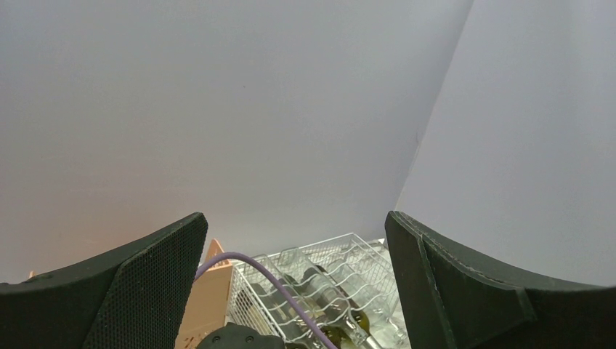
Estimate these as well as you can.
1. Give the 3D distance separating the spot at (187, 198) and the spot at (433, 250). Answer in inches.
29.2 inches
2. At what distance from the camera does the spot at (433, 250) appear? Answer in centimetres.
9.7 centimetres
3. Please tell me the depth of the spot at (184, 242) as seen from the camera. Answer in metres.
0.120 metres
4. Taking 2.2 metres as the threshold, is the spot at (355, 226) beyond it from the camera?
no
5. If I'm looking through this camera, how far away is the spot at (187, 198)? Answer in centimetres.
75.8 centimetres
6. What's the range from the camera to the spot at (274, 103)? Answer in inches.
29.5 inches
